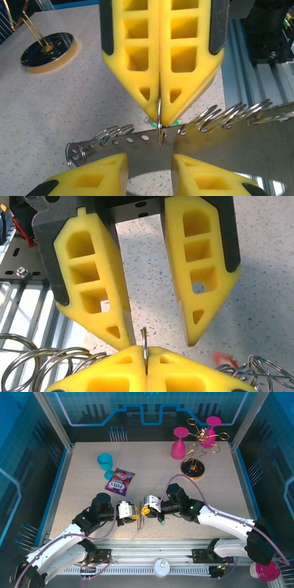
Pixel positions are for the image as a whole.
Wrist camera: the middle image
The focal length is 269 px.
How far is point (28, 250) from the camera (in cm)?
36.7
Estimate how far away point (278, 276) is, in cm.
35.8
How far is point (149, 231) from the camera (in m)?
0.408
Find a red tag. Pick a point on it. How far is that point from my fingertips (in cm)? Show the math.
Where the fingertips would meet: pixel (147, 360), depth ≈ 9.3 cm
Red tag: pixel (221, 358), depth ≈ 28.5 cm
Ahead = object depth - fingertip depth = 28.5 - 9.3 = 19.2 cm
Right of the fingertips ≈ 8.2 cm
Down from the fingertips ≈ 7.0 cm
Straight-line distance = sqrt(ahead^2 + right^2 + down^2) = sqrt(19.2^2 + 8.2^2 + 7.0^2) = 22.0 cm
